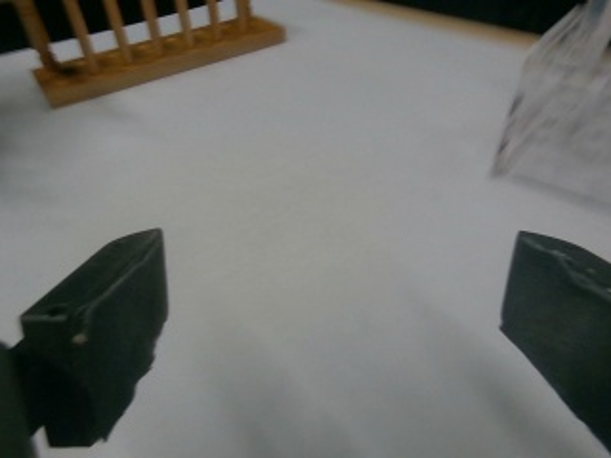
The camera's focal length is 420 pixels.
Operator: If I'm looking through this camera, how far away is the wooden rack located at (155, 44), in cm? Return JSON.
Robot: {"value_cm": 37.8}
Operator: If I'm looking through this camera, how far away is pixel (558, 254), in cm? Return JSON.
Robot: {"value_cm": 7.9}
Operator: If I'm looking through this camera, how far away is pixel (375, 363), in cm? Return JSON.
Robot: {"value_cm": 16.0}
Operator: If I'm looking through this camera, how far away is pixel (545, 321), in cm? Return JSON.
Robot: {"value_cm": 8.1}
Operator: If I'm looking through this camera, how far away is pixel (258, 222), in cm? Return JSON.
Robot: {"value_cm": 22.5}
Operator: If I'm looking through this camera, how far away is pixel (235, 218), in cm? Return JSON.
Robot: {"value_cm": 22.8}
